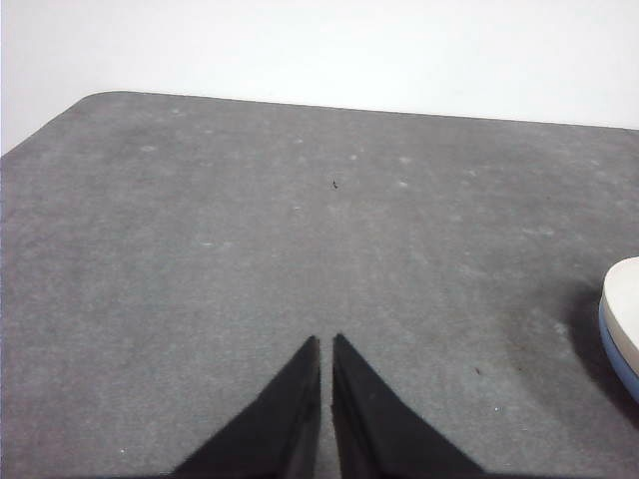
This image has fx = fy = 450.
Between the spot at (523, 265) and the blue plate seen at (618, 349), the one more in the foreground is the blue plate seen at (618, 349).
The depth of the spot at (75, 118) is 0.579 m.
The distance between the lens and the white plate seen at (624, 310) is 0.285 m.
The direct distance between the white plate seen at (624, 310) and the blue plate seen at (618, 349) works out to 0.035 m.
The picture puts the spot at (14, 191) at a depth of 0.413 m.
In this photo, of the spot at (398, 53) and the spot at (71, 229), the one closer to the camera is the spot at (71, 229).
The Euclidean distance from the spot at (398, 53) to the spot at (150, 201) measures 0.451 m.
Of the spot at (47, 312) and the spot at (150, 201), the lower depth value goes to the spot at (47, 312).
